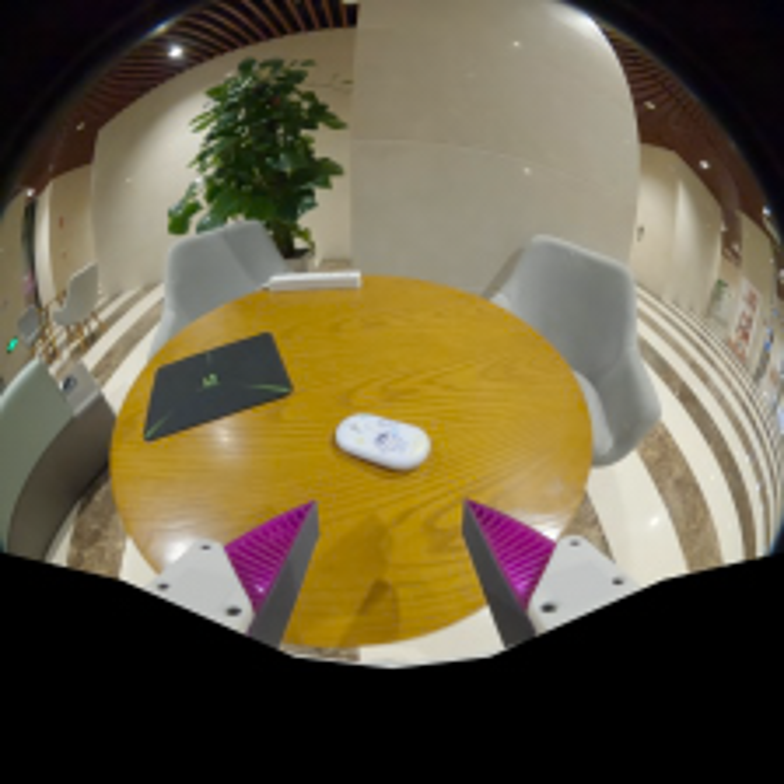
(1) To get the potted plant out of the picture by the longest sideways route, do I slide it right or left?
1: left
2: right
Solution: 2
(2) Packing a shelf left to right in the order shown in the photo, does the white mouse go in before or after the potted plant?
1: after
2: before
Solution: 1
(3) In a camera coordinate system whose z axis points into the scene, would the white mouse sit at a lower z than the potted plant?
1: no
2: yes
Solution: 2
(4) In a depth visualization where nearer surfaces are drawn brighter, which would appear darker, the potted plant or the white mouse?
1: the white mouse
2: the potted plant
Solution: 2
